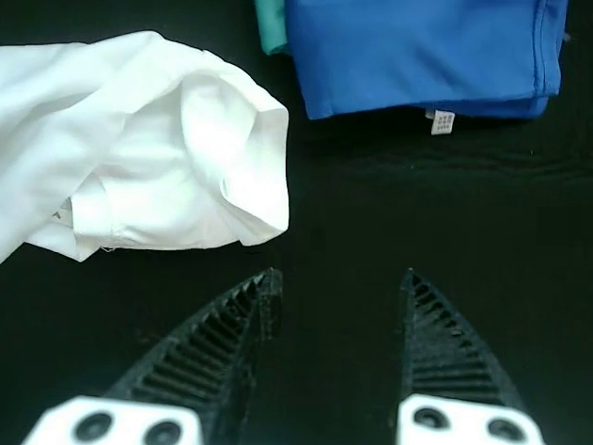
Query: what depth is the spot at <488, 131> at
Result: Seen from the camera, the spot at <488, 131> lies at a depth of 302 mm.
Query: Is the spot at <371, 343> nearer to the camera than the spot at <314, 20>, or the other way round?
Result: Of the spot at <314, 20> and the spot at <371, 343>, the lower depth value goes to the spot at <314, 20>.
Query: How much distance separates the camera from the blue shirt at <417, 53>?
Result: The range from the camera to the blue shirt at <417, 53> is 238 mm.
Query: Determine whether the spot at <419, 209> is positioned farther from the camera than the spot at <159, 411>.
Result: yes
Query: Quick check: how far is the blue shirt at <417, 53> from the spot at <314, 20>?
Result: The spot at <314, 20> lies at a distance from the blue shirt at <417, 53> of about 60 mm.
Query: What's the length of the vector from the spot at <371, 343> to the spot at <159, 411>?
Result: A straight line from the spot at <371, 343> to the spot at <159, 411> would be 222 mm long.
